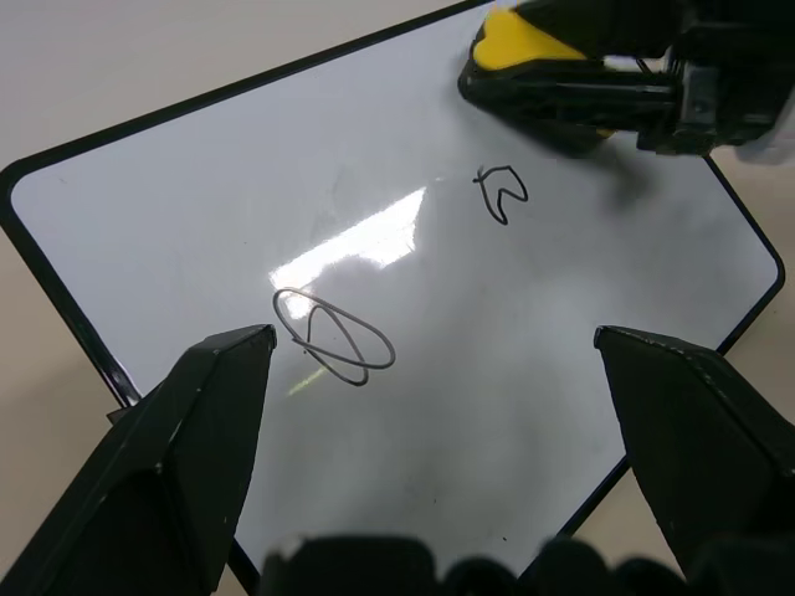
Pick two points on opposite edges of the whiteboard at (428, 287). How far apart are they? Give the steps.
Actual size ≈ 17.4 cm
Endpoints: (285, 78), (579, 506)
Size in the image = sqrt((579 - 285)^2 + (506 - 78)^2) = 519 px
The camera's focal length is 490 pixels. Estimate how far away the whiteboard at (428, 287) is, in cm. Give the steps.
Depth = focal length * actual size / size in the image = 490 * 17.4 / 519 = 16.4 cm
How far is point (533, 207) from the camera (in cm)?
19.0
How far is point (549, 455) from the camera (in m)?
0.161
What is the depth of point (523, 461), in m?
0.158
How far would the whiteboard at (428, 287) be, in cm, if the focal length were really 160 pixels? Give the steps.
Depth = focal length * actual size / size in the image = 160 * 17.4 / 519 = 5.4 cm
